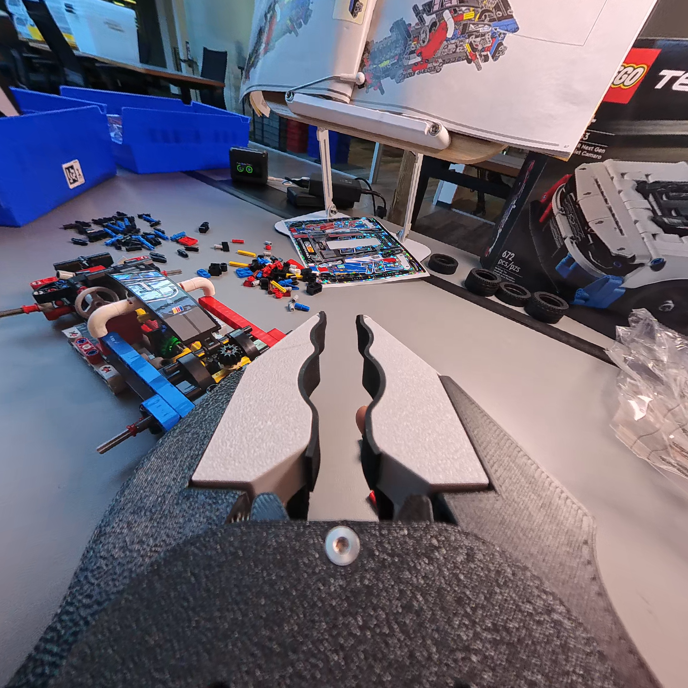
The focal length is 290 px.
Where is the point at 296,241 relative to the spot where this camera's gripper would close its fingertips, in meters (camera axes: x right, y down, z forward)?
(-0.070, -0.135, 0.270)

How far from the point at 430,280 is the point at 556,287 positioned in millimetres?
164

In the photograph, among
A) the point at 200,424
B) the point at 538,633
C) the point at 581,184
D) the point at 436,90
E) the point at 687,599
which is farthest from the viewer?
the point at 581,184

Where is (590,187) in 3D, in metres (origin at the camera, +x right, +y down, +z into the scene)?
(0.278, -0.177, 0.326)

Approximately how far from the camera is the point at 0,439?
0.537ft

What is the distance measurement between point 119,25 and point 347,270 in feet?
15.660

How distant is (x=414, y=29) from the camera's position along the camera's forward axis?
0.296 metres

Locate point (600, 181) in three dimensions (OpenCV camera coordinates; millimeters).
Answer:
(283, -180, 319)

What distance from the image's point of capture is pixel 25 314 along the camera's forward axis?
0.783 ft

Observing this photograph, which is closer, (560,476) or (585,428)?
(560,476)

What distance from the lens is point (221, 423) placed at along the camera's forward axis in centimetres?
7.7

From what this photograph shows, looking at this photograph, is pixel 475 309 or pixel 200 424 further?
pixel 475 309

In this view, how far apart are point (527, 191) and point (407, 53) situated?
21.6 centimetres

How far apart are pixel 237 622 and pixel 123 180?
69.0 centimetres

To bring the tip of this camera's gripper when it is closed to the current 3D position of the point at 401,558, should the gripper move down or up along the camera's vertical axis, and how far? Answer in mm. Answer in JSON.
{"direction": "down", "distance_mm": 50}

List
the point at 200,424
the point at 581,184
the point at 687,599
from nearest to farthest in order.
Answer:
1. the point at 200,424
2. the point at 687,599
3. the point at 581,184

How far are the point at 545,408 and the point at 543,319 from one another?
0.162m

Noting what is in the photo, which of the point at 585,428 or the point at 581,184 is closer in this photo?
the point at 585,428

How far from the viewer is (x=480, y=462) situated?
6.8 centimetres

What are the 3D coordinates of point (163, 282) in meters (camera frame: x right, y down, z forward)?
(-0.116, -0.039, 0.185)

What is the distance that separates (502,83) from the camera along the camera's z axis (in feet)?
0.914

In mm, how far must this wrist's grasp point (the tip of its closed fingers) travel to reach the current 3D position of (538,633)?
128

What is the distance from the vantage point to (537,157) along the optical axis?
366 mm

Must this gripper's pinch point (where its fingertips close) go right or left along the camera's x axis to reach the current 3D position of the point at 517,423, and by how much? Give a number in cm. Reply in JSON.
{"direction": "right", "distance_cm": 14.0}

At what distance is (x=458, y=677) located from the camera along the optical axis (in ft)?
0.122

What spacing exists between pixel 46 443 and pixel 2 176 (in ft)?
1.089

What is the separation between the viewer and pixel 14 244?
0.311m
